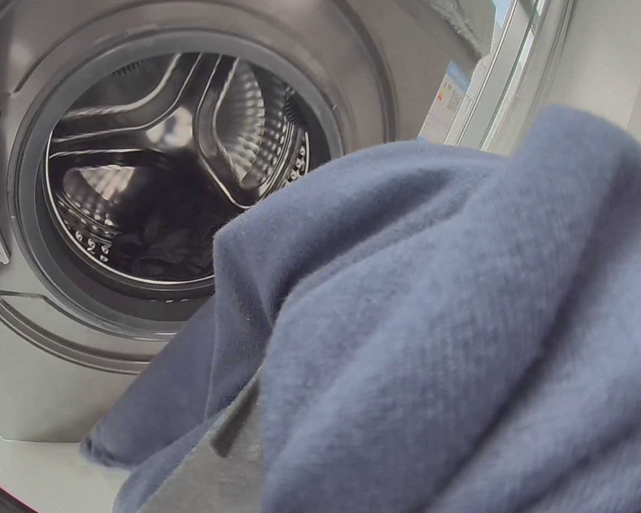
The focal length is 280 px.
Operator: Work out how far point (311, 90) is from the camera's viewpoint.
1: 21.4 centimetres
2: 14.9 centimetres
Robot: 1: 21.4 centimetres
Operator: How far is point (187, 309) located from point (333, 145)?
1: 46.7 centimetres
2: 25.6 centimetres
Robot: 2: 25.6 centimetres
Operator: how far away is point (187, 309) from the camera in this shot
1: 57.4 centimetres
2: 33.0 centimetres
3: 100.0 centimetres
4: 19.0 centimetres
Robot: 2: 33.0 centimetres
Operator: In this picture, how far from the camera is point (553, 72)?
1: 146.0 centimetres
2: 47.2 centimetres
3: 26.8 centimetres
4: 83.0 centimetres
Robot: 1: 146.0 centimetres
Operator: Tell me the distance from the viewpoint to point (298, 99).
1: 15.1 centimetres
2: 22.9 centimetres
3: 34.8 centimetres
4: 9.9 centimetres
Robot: 2: 22.9 centimetres
